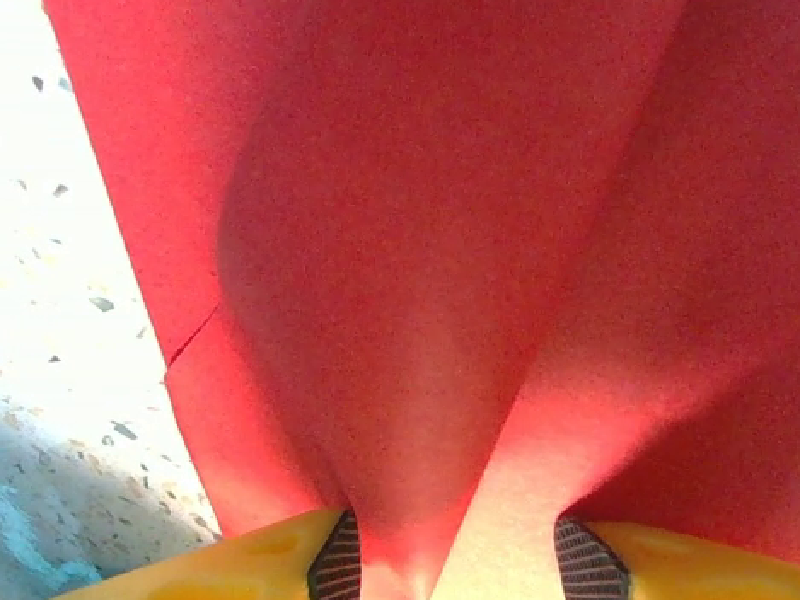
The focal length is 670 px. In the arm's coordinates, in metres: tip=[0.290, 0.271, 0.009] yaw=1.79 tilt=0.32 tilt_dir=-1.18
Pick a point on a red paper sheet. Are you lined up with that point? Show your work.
Red paper sheet: at (761, 321)
Spot straight below the gripper: (472, 535)
Error right in the picture ≈ 0.031 m
Error up in the picture ≈ 0.040 m
Picture right, in the arm's axes = (cos(yaw), sin(yaw)) = (cos(1.79), sin(1.79)) = (-0.217, 0.976)
Picture up, in the arm's axes = (-sin(yaw), cos(yaw)) = (-0.976, -0.217)
Move = error right × picture right + error up × picture up = 0.031 × (-0.217, 0.976) + 0.040 × (-0.976, -0.217) = (-0.046, 0.022) m
New position = tip + move = (0.290, 0.271) + (-0.046, 0.022) = (0.244, 0.293) m
Distance to move = √((-0.046)² + 0.022²) = 0.051 m
Lined up (within 0.02 m)? 0.051 ≥ 0.02, so no
